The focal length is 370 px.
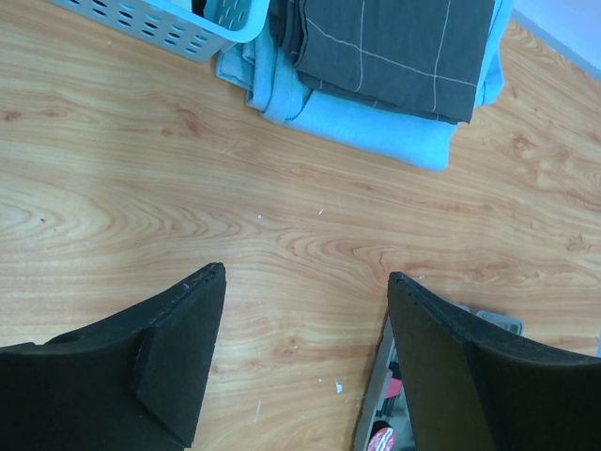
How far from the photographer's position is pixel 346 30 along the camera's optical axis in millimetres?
293

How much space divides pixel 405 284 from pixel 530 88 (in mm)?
532

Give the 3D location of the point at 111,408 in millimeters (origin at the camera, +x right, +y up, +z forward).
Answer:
(-36, -33, 67)

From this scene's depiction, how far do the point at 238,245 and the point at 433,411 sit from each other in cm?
25.0

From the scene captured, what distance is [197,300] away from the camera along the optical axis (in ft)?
0.375

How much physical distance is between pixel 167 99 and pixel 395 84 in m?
0.197

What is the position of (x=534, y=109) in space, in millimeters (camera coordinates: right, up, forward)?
(331, 173, 526)

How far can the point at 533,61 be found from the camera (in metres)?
0.514

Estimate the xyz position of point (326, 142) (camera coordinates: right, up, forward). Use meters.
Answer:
(0.019, 0.084, 0.357)

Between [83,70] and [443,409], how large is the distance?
29.4 centimetres

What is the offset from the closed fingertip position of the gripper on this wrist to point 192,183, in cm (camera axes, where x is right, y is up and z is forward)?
(-9.1, 5.5, 14.9)

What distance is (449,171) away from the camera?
0.448 meters

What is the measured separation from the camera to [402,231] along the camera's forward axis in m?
0.419

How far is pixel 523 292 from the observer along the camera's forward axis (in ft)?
1.832

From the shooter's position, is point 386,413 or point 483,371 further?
point 386,413

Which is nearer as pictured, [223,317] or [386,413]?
[223,317]

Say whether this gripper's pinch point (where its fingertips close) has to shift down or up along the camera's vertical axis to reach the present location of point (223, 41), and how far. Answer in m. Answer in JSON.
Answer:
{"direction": "up", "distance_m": 0.135}

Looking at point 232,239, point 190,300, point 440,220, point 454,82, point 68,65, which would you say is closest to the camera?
point 190,300

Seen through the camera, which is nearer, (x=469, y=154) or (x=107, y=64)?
(x=107, y=64)

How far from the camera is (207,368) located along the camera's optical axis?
0.127 meters

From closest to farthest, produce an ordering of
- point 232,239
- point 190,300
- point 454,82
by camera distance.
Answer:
point 190,300
point 232,239
point 454,82

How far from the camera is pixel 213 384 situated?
1.060 feet

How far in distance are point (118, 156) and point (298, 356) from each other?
0.242 meters

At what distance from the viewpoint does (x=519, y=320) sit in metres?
0.514

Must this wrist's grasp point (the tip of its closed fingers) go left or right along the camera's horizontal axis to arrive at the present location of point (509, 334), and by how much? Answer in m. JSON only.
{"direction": "right", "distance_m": 0.048}

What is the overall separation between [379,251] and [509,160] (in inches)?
10.14

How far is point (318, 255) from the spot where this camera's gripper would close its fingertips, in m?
0.217
